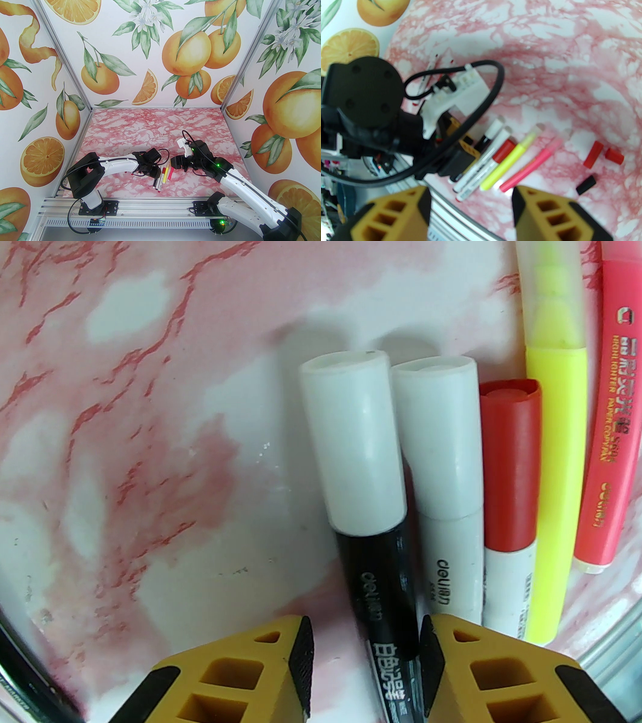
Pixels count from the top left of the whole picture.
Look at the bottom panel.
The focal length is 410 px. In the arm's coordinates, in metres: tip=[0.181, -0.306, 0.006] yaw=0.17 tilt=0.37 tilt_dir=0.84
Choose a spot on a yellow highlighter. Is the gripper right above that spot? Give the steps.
Yellow highlighter: at (550, 371)
Where the gripper would land: (343, 618)
Offset right in the picture ≈ 0.045 m
Offset up in the picture ≈ 0.059 m
Picture right, in the arm's axes = (cos(yaw), sin(yaw)) = (cos(0.17), sin(0.17)) = (0.986, 0.169)
Picture up, in the arm's axes = (-sin(yaw), cos(yaw)) = (-0.169, 0.986)
Move = offset right × picture right + offset up × picture up = 0.045 × (0.986, 0.169) + 0.059 × (-0.169, 0.986) = (0.034, 0.066) m
Target = tip + move = (0.181, -0.306) + (0.034, 0.066) = (0.215, -0.240) m
Length of the move = √(0.034² + 0.066²) = 0.074 m
Lined up (within 0.02 m)? 0.074 ≥ 0.02, so no
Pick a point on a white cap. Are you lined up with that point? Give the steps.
White cap: at (354, 437)
Where the gripper would land: (343, 618)
Offset right in the picture ≈ -0.002 m
Offset up in the picture ≈ 0.048 m
Picture right, in the arm's axes = (cos(yaw), sin(yaw)) = (cos(0.17), sin(0.17)) = (0.986, 0.169)
Picture up, in the arm's axes = (-sin(yaw), cos(yaw)) = (-0.169, 0.986)
Move = offset right × picture right + offset up × picture up = -0.002 × (0.986, 0.169) + 0.048 × (-0.169, 0.986) = (-0.010, 0.047) m
Target = tip + move = (0.181, -0.306) + (-0.010, 0.047) = (0.171, -0.259) m
Length of the move = √((-0.010)² + 0.047²) = 0.048 m
Lined up (within 0.02 m)? 0.048 ≥ 0.02, so no
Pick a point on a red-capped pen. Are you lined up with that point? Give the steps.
Red-capped pen: at (510, 465)
Where the gripper would land: (343, 618)
Offset right in the picture ≈ 0.034 m
Offset up in the picture ≈ 0.039 m
Picture right, in the arm's axes = (cos(yaw), sin(yaw)) = (cos(0.17), sin(0.17)) = (0.986, 0.169)
Picture up, in the arm's axes = (-sin(yaw), cos(yaw)) = (-0.169, 0.986)
Move = offset right × picture right + offset up × picture up = 0.034 × (0.986, 0.169) + 0.039 × (-0.169, 0.986) = (0.027, 0.044) m
Target = tip + move = (0.181, -0.306) + (0.027, 0.044) = (0.208, -0.262) m
Length of the move = √(0.027² + 0.044²) = 0.052 m
Lined up (within 0.02 m)? 0.052 ≥ 0.02, so no
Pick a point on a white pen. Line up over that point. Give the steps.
White pen: at (441, 455)
Where the gripper would land: (343, 618)
Offset right in the picture ≈ 0.015 m
Offset up in the picture ≈ 0.043 m
Picture right, in the arm's axes = (cos(yaw), sin(yaw)) = (cos(0.17), sin(0.17)) = (0.986, 0.169)
Picture up, in the arm's axes = (-sin(yaw), cos(yaw)) = (-0.169, 0.986)
Move = offset right × picture right + offset up × picture up = 0.015 × (0.986, 0.169) + 0.043 × (-0.169, 0.986) = (0.008, 0.045) m
Target = tip + move = (0.181, -0.306) + (0.008, 0.045) = (0.189, -0.261) m
Length of the move = √(0.008² + 0.045²) = 0.046 m
Lined up already (within 0.02 m)? 0.046 ≥ 0.02, so no
